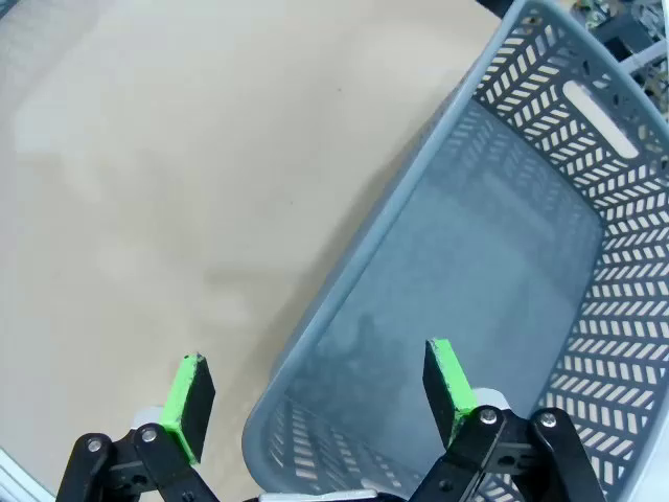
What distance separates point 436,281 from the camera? 26.6 cm.
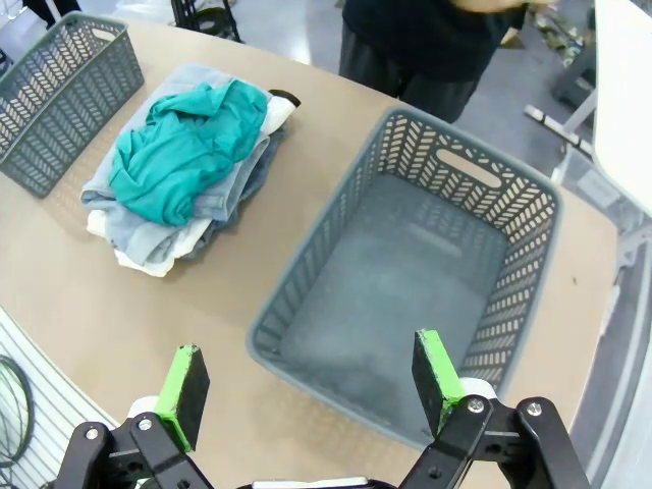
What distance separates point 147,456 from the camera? 7.6 cm.
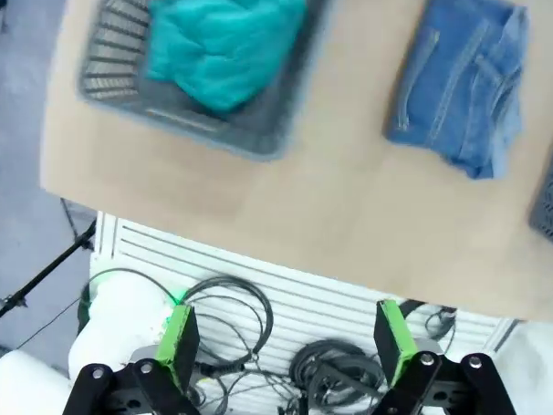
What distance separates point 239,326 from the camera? 68.3 cm.
